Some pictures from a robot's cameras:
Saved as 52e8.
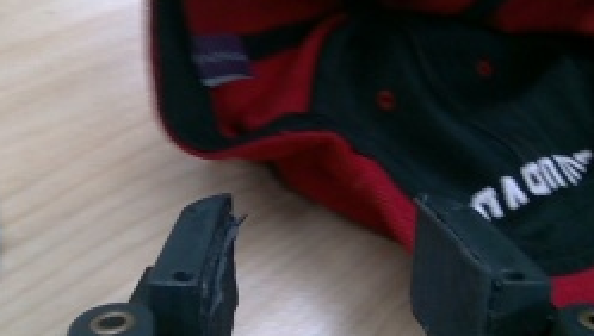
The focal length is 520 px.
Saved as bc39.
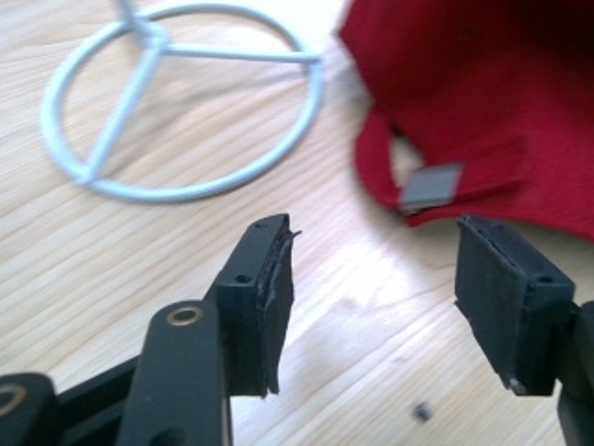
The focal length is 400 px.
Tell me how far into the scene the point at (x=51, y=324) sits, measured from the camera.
16.0 cm

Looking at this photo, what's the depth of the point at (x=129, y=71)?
22.5 cm

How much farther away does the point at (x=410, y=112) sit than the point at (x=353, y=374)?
4.0 cm

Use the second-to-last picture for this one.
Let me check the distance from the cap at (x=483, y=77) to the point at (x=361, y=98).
5.9 cm

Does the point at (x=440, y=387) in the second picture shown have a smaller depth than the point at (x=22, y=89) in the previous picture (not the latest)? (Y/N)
Y

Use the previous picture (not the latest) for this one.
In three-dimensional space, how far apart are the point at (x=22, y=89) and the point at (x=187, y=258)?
17.7 cm

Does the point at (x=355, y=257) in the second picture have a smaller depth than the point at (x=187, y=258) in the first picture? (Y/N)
N

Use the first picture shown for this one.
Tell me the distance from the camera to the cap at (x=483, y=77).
23.7 cm

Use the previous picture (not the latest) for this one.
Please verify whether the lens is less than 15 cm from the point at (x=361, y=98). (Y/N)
N

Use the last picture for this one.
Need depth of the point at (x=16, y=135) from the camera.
20.9 cm

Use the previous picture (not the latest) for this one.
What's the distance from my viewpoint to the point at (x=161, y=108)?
16.1 cm

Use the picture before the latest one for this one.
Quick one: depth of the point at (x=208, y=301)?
7.9 cm

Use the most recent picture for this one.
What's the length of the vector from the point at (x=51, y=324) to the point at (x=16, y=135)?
10.5 cm

